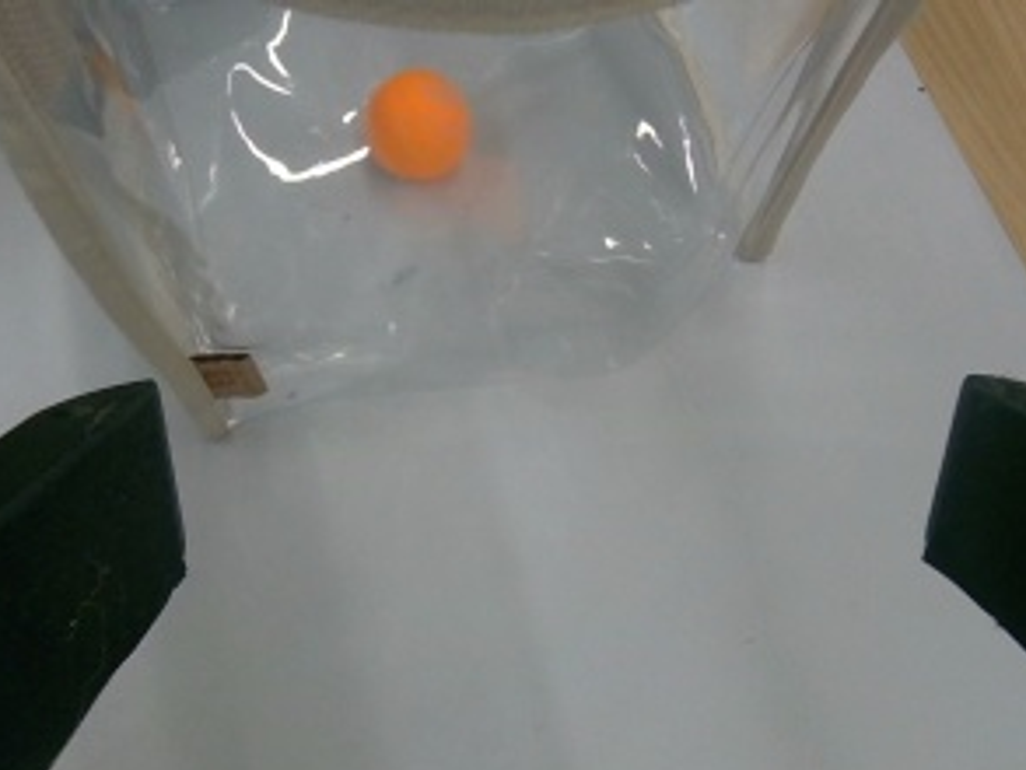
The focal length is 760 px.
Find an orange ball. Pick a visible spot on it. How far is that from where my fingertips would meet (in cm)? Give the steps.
Where the fingertips would meet: at (559, 464), depth ≈ 11.2 cm
Orange ball: at (414, 110), depth ≈ 30.1 cm
Forward = object depth - fingertip depth = 30.1 - 11.2 = 18.9 cm
Right of the fingertips ≈ -4.2 cm
Down from the fingertips ≈ -12.9 cm
Distance = √(forward² + right² + down²) = √(18.9² + (-4.2)² + (-12.9)²) = 23.3 cm
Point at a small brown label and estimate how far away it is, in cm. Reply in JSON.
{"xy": [229, 372], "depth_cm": 23.7}
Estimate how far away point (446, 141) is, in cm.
30.9
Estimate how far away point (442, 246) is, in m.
0.306
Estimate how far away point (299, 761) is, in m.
0.252
